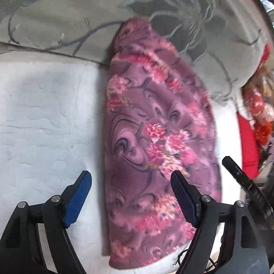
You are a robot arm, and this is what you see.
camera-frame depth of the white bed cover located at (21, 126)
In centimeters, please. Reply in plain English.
The distance from the camera to the white bed cover located at (21, 126) is 10.1 cm.

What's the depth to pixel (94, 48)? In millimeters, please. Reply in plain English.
The camera sees pixel (94, 48) at a depth of 152 mm.

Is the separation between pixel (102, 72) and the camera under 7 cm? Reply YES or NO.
NO

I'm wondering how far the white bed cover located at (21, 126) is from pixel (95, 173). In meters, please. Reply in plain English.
The 3D distance between pixel (95, 173) and the white bed cover located at (21, 126) comes to 0.103 m.

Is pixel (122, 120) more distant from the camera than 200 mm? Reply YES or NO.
NO

